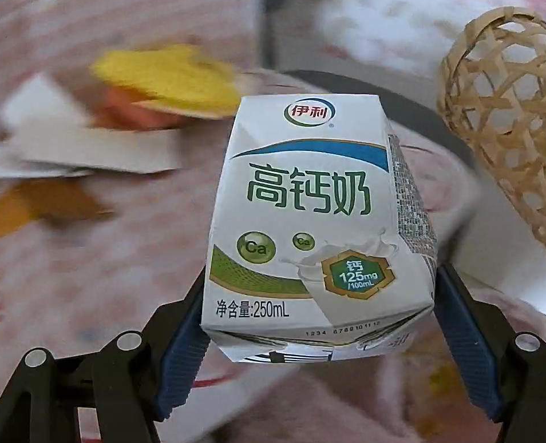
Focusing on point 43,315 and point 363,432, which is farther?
point 363,432

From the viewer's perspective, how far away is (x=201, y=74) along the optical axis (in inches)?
12.90

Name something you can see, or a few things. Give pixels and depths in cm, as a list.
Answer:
- yellow wrapper (163, 78): 30.7 cm

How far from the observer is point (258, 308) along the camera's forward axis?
95 millimetres

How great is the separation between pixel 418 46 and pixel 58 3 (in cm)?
59.9

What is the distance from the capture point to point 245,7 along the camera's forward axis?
44.0cm

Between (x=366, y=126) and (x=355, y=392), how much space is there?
1.065 ft

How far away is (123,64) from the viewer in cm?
28.2

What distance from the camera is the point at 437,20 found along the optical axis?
19.97 inches

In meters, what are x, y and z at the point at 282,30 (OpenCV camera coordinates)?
(0.011, -0.448, 0.748)

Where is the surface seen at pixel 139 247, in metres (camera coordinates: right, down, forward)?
(-0.094, 0.020, 0.236)

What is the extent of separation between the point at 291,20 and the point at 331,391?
0.744 meters

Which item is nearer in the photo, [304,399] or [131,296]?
[131,296]

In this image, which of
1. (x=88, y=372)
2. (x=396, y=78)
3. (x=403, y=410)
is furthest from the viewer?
(x=396, y=78)

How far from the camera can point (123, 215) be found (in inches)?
10.21

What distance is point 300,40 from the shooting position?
0.732 m

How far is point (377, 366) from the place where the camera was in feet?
1.213

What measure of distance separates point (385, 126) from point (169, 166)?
229 mm
